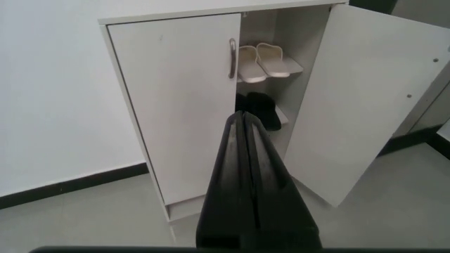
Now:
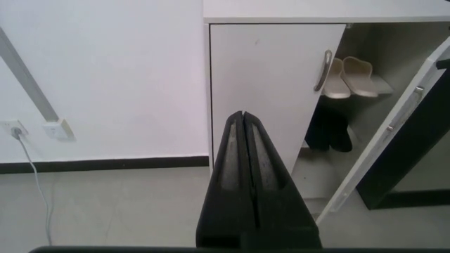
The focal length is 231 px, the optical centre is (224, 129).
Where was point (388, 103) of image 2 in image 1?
[302, 80]
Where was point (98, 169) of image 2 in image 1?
[31, 200]
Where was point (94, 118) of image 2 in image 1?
[11, 144]
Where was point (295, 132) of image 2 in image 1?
[224, 120]
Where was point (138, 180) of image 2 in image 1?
[82, 201]
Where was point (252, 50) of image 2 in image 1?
[156, 47]
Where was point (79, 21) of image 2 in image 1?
out of view
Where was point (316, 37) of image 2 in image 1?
[216, 28]
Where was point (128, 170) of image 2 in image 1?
[68, 193]
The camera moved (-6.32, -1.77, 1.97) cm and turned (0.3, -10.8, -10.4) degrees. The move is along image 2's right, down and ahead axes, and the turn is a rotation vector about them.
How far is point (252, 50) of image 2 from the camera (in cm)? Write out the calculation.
Match in image 1: (156, 47)
Lens distortion: small
Corrected for the turn = (156, 47) rotated by (-0.3, 10.8, 10.4) degrees = (216, 44)
Parallax in x = 216 - 252 = -36 px
Pixels from centre = 216 - 224 = -8 px
Depth = (focal length * move right - pixels from centre * move ahead) / parallax = (231 * (-6.32) - (-8) * 1.97) / (-36) = (-1459.92 - (-15.76)) / (-36) = -1444.16 / (-36) = 40.1 cm
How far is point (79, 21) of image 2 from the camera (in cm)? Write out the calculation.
Match in image 1: out of view, so can't triangulate
Estimated depth ≈ 61.3 cm
